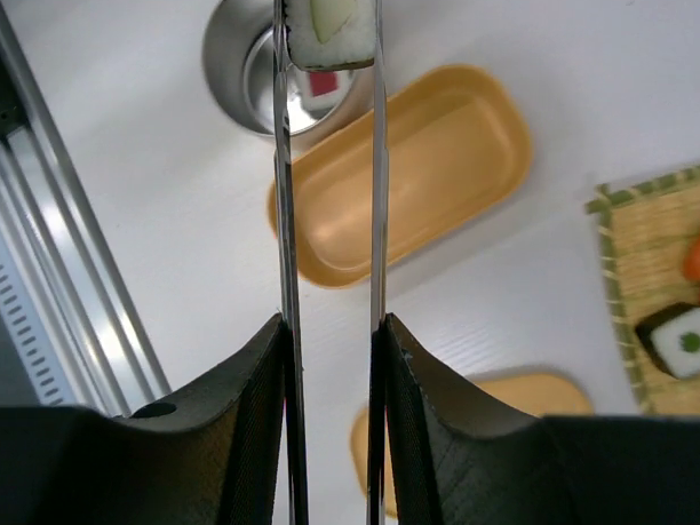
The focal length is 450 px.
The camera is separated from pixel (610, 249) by 12.3 inches.
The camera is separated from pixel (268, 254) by 14.9 inches.
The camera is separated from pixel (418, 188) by 13.7 inches.
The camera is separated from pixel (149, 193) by 15.6 inches.
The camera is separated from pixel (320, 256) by 14.4 inches.
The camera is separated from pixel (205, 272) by 15.4 inches.
